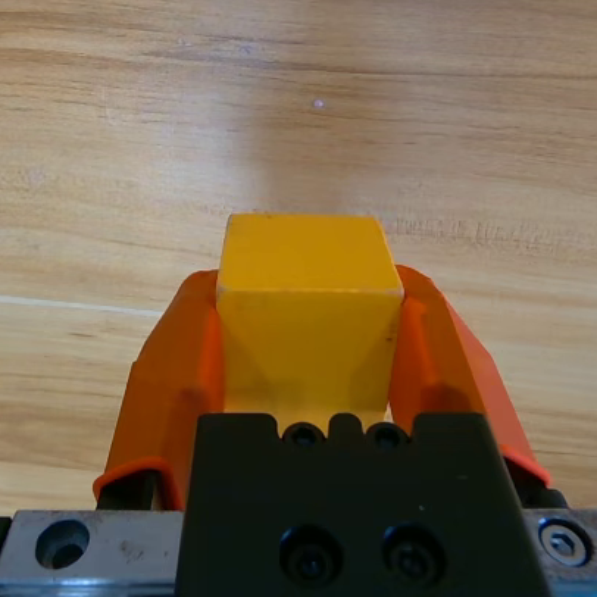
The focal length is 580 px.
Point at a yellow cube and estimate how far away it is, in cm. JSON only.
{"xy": [310, 291], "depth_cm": 12.3}
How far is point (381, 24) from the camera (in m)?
0.17
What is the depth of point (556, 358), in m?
0.23
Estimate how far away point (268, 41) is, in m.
0.18
